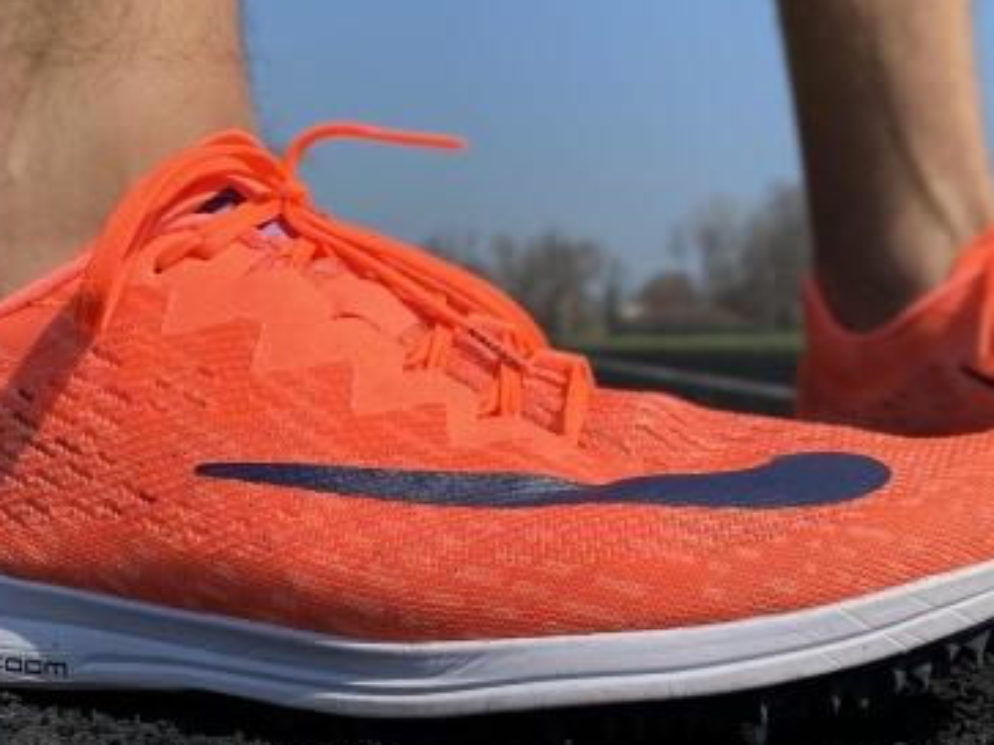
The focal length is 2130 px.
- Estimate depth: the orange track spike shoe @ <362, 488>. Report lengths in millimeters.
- 460 mm
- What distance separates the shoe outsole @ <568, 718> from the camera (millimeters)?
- 435 mm
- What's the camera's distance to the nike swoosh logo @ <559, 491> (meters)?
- 0.462 m
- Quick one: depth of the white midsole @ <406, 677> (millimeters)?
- 441 mm
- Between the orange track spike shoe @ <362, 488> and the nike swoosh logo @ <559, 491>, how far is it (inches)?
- 1.7 in
